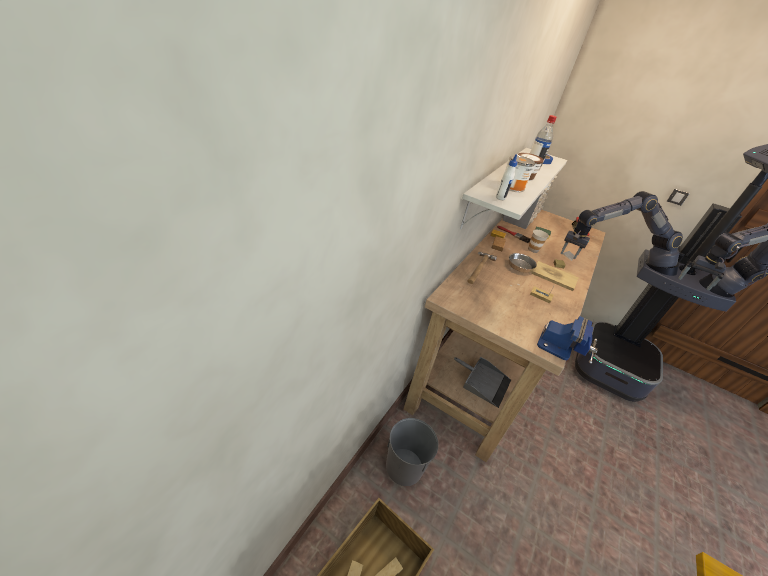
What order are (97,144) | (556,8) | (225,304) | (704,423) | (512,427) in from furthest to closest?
(704,423) > (512,427) > (556,8) > (225,304) > (97,144)

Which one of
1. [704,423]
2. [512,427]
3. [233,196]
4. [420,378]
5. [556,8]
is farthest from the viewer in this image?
[704,423]

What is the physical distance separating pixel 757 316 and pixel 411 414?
2.364m

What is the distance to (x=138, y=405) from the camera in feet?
1.770

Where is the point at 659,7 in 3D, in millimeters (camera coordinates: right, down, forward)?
(1489, -1516, 1986)

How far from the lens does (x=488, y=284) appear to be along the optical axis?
1823 millimetres

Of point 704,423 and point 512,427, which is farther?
point 704,423

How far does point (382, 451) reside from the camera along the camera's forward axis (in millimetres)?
1993

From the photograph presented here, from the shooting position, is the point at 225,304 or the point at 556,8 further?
the point at 556,8

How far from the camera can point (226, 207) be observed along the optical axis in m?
0.518

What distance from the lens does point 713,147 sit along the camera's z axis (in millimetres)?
2129

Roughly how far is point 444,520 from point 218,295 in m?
1.716

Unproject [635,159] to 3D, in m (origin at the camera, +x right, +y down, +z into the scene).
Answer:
(1.608, -0.822, 2.351)

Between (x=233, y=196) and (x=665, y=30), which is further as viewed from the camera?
(x=665, y=30)

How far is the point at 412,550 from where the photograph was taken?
1.640 meters

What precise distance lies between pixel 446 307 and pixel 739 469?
2205 millimetres

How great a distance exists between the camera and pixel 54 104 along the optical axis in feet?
1.038

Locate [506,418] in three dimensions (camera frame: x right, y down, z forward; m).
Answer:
(0.596, 0.634, 1.787)

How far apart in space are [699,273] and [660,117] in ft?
3.130

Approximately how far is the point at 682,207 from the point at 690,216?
0.076 meters

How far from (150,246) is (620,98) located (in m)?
2.735

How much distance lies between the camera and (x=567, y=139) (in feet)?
8.204

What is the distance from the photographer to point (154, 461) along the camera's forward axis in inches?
24.48
